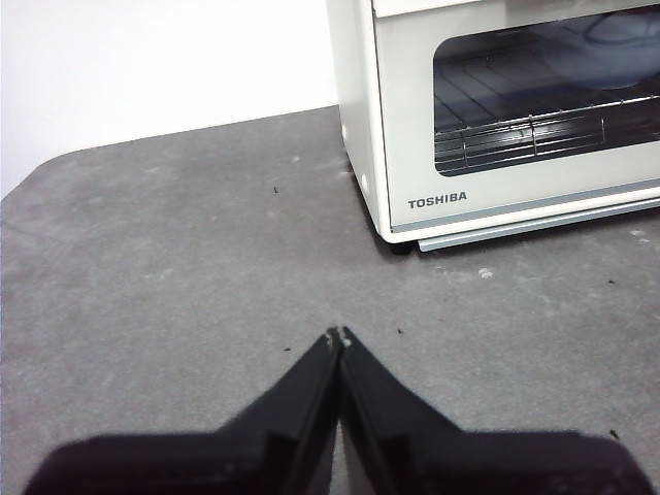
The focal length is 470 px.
> please estimate depth for point (x=209, y=194)
Give it in inches.
20.1
> please estimate depth for point (x=615, y=121)
Give it in inches.
12.2
> please estimate depth for point (x=404, y=48)
Give it in inches.
10.5
> please estimate depth for point (x=630, y=100)
Give it in inches.
12.0
